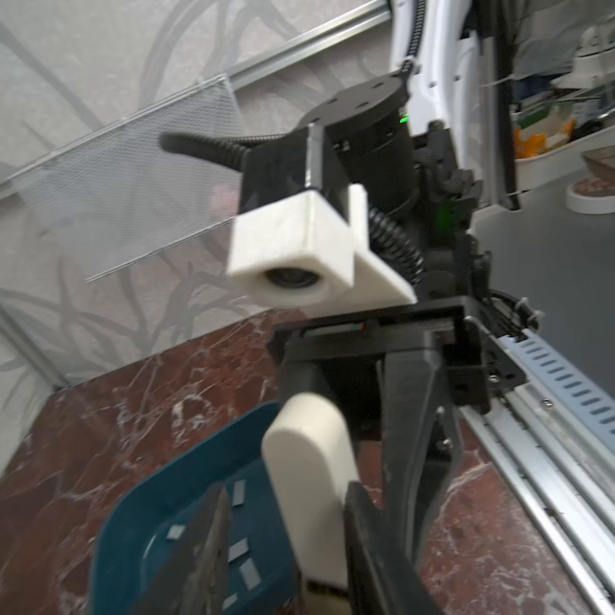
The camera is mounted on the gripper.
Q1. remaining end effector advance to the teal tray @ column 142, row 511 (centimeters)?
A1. 18.8 centimeters

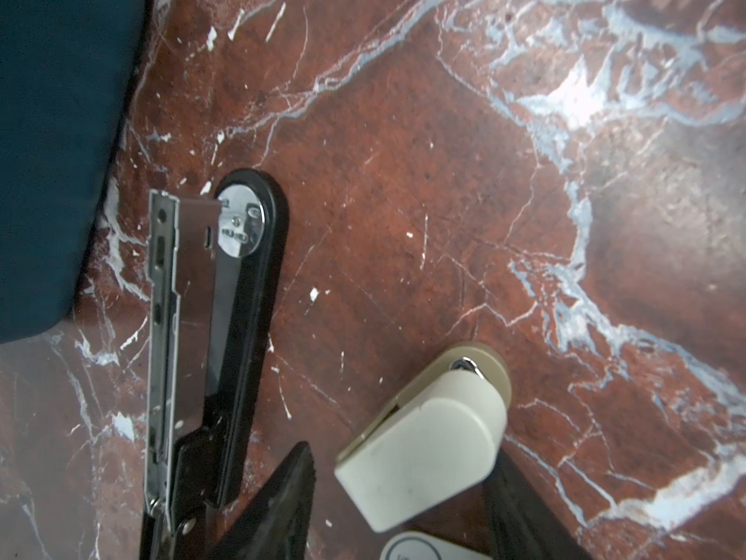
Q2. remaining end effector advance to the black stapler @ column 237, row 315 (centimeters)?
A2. 5.7 centimeters

